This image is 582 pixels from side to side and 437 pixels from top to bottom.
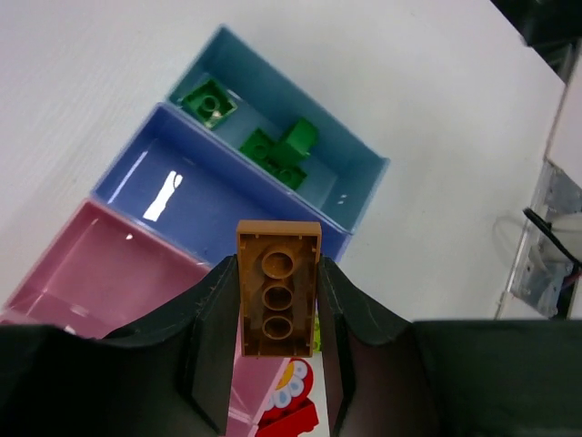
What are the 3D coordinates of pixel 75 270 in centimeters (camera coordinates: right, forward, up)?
(-16.2, 26.0, -3.8)

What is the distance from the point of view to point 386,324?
76 millimetres

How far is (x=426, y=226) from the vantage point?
1.333 feet

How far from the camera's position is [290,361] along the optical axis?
0.968ft

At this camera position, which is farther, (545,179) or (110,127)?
(545,179)

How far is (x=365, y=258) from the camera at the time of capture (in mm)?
369

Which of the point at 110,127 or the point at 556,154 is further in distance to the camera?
the point at 556,154

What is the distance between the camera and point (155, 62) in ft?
0.974

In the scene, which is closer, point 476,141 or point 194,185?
point 194,185

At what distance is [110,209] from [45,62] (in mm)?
145

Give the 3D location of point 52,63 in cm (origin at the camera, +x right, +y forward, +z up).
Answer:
(-18.3, 26.6, 11.7)

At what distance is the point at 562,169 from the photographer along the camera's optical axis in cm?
51.1

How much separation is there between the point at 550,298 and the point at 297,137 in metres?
0.426

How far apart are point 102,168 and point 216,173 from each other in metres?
0.088

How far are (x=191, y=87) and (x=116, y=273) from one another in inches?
6.22

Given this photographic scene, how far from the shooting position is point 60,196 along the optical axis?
0.262 meters

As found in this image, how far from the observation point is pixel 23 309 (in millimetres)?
200

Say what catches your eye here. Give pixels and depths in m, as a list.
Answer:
- orange brick (277,291): 0.143 m
